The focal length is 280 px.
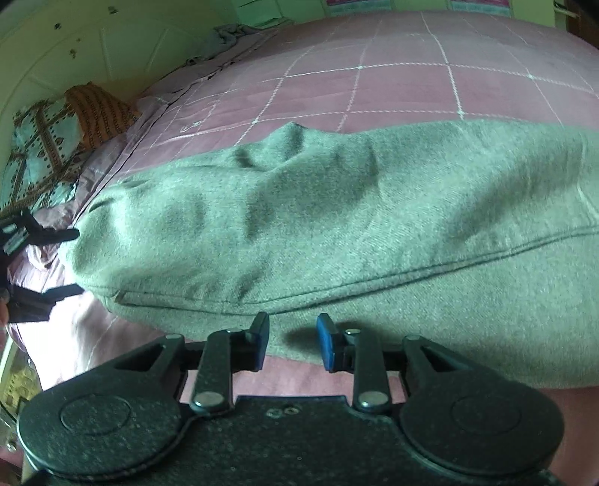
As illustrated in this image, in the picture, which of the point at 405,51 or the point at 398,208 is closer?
the point at 398,208

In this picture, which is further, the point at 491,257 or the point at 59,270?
the point at 59,270

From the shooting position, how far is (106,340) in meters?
0.232

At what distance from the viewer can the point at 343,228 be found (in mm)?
175

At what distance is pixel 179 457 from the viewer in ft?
0.123

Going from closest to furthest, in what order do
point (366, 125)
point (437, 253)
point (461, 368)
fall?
1. point (461, 368)
2. point (437, 253)
3. point (366, 125)

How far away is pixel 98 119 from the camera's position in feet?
1.926

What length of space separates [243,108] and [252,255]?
15.92 inches

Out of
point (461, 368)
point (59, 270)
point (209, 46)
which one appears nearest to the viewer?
point (461, 368)

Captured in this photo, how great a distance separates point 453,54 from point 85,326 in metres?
0.751

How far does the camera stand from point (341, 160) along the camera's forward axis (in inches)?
7.49

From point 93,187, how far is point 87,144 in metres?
0.166

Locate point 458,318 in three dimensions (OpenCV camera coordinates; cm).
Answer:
(9.9, 4.0, 14.2)

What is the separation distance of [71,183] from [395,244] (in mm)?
764

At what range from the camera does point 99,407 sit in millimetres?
44

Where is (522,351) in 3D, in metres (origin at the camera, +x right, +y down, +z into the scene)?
(0.139, 0.060, 0.118)

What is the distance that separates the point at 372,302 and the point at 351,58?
0.541m

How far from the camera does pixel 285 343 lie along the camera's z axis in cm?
14.7

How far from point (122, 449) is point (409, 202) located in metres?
0.184

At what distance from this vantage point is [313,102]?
1.301 feet

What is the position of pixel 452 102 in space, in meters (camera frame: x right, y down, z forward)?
(0.217, -0.204, 0.293)

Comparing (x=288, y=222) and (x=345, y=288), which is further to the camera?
(x=288, y=222)

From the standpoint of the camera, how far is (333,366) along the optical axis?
0.098m
